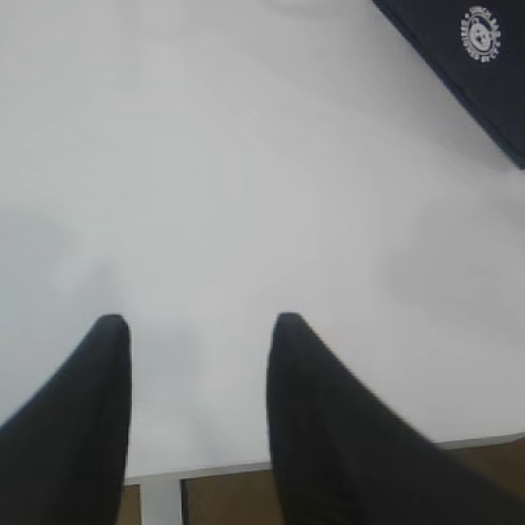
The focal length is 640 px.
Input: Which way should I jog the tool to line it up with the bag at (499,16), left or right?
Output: right
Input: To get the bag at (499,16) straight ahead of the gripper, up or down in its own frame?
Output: up
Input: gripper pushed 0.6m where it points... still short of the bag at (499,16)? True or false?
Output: false
